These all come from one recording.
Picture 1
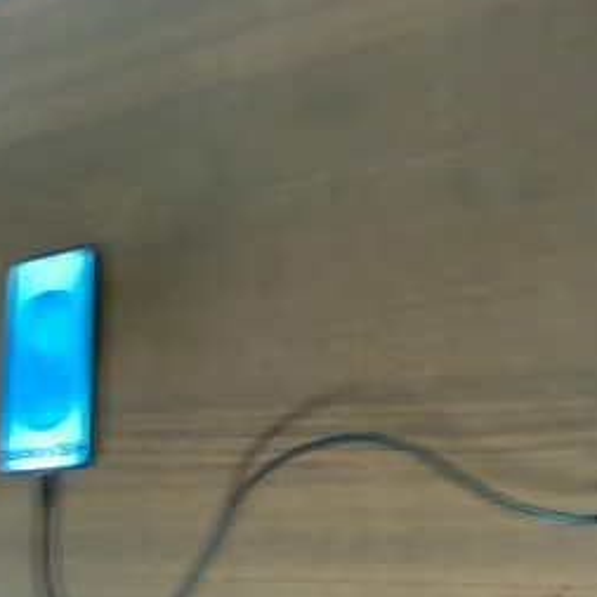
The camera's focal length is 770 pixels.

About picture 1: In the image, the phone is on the left.
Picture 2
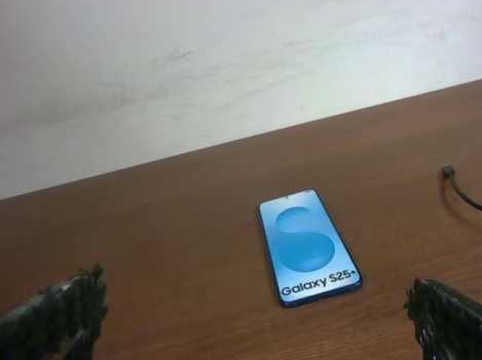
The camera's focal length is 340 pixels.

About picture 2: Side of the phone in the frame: right.
